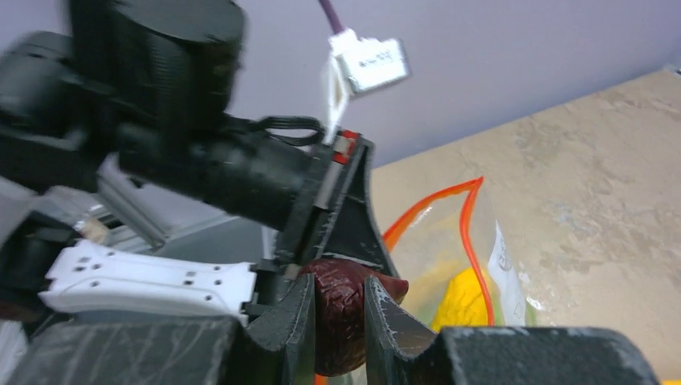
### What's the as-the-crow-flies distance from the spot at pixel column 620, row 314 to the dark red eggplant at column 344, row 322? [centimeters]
Somewhere around 44.7cm.

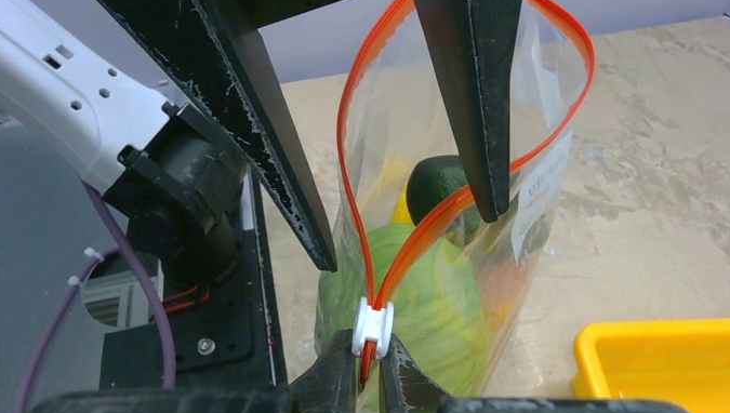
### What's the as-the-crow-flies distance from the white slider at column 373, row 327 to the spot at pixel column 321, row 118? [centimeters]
Somewhere around 46.9cm.

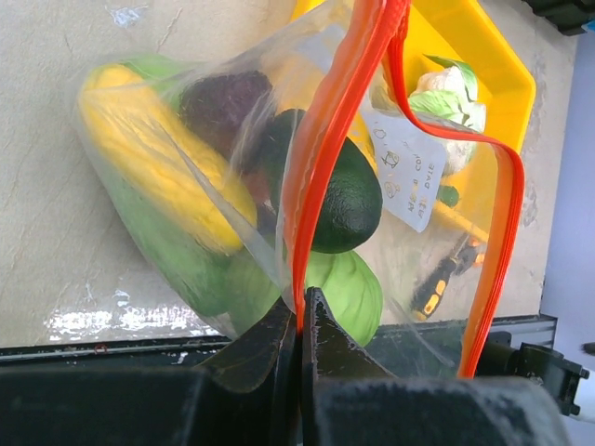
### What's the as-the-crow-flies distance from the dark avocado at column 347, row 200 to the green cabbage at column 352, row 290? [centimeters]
Somewhere around 5.7cm.

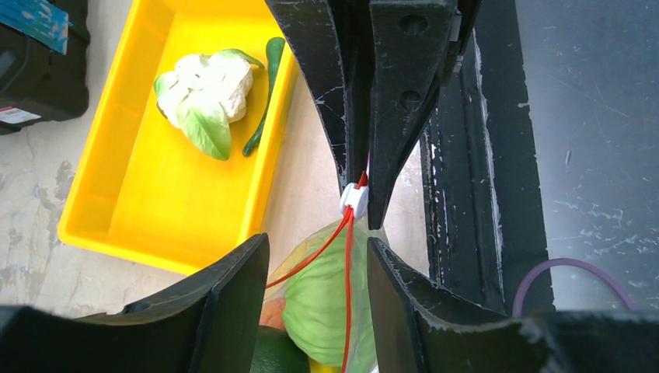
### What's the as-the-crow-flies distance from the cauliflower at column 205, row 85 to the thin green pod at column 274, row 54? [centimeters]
Somewhere around 10.1cm.

